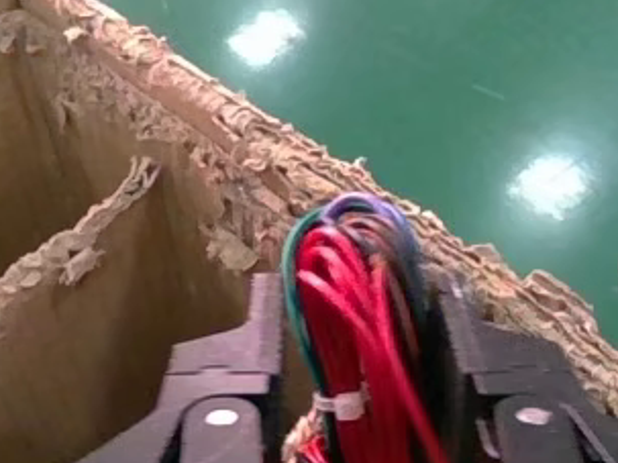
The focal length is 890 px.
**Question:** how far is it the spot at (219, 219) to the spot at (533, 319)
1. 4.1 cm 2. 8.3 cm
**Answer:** 2

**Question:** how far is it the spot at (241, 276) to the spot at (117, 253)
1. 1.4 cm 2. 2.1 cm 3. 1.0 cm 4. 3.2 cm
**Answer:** 4

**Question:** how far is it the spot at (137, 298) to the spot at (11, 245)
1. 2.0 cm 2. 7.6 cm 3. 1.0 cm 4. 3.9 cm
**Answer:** 2

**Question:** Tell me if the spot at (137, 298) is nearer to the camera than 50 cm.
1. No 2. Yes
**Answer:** 2

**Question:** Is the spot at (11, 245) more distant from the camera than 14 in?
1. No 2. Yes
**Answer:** 1

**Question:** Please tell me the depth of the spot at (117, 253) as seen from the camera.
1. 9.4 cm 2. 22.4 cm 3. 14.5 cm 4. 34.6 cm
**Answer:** 2

